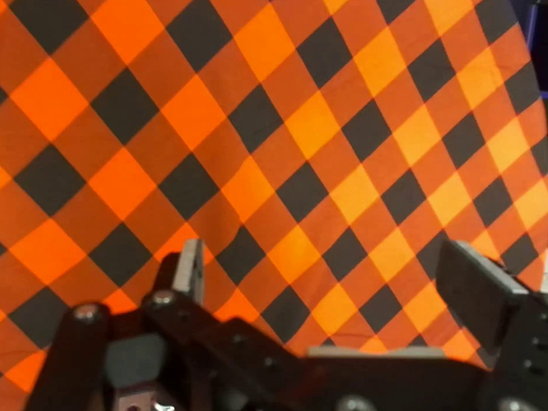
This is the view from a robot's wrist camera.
[request] What's the z-distance of the spot at (370, 300) from the camera?
[reply] From the lens, the spot at (370, 300) is about 44.0 cm away.
[request] Between the spot at (461, 222) and the spot at (321, 53), how far is it?
[reply] Measured in 3D, the distance from the spot at (321, 53) to the spot at (461, 222) is 23.1 cm.
[request] Estimate the distance from the camera to the spot at (321, 53).
[reply] Along the camera's viewing axis, the spot at (321, 53) is 35.3 cm out.
[request] Please report the distance between the lens and the spot at (384, 286).
[reply] The z-distance from the camera to the spot at (384, 286) is 44.2 cm.
[request] what is distance of the spot at (56, 319) to the camera
[reply] In this image, the depth of the spot at (56, 319) is roughly 33.6 cm.
[request] Say the depth of the spot at (461, 222).
[reply] Along the camera's viewing axis, the spot at (461, 222) is 45.3 cm out.
